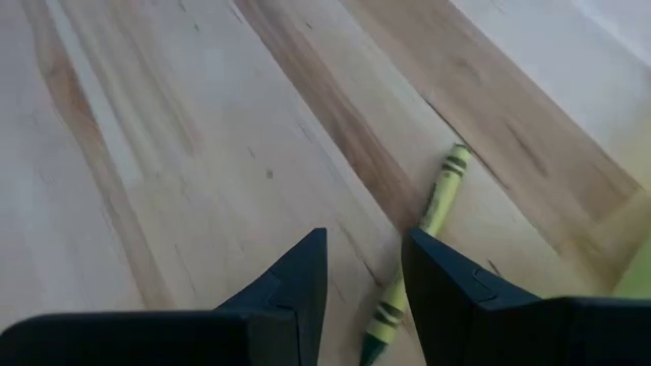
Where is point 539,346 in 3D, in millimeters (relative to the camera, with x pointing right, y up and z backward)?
(27, -21, -42)

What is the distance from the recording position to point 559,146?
0.132 m

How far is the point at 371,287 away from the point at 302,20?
0.423 feet

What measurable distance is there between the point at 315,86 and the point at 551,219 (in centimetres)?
11.0

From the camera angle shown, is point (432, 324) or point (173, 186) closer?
point (432, 324)

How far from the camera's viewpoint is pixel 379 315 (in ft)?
0.381

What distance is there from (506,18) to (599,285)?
12.0 centimetres

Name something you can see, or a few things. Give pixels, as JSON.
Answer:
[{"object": "yellow-green crayon", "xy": [427, 224]}]

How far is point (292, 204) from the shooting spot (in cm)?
13.4

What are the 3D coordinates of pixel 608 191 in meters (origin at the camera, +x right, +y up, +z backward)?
(0.106, -0.003, -0.125)

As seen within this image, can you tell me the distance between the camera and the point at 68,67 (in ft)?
0.542

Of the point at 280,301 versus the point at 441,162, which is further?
the point at 441,162

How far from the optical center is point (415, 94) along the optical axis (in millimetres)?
145

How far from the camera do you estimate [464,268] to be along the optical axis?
0.072 m

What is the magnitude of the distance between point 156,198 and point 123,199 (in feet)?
0.048

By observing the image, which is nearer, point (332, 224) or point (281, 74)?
point (332, 224)

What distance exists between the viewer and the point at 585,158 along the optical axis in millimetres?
129

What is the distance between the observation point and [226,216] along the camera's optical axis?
0.441ft
